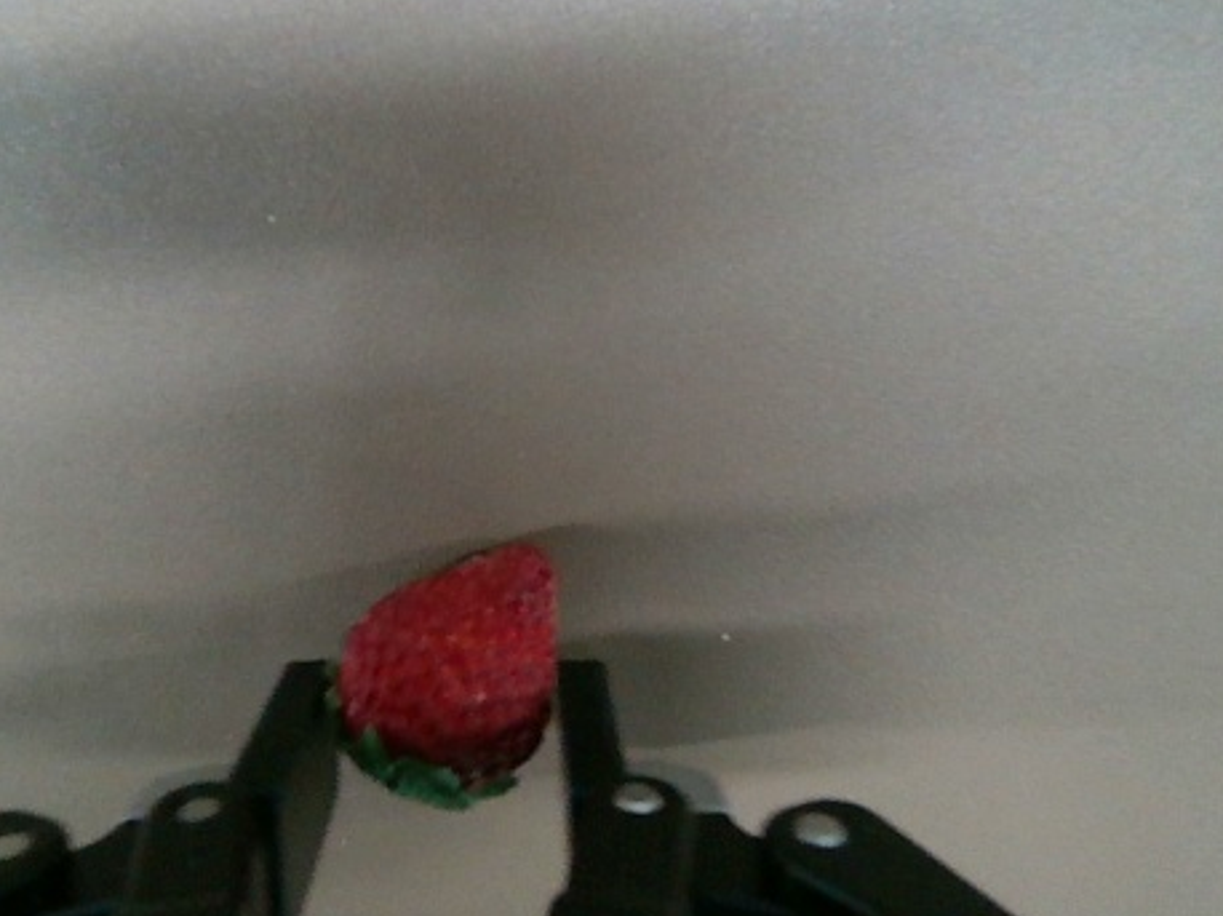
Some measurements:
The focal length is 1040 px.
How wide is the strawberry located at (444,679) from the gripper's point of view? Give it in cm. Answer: The strawberry located at (444,679): about 3.0cm.
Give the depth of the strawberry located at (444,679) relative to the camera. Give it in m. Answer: The strawberry located at (444,679) sits about 0.134m away.
